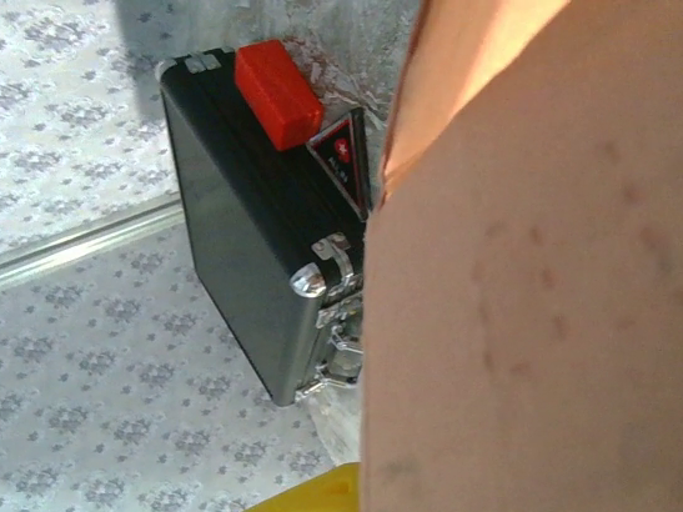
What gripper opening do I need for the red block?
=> 3.9 centimetres
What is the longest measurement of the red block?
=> 6.8 centimetres
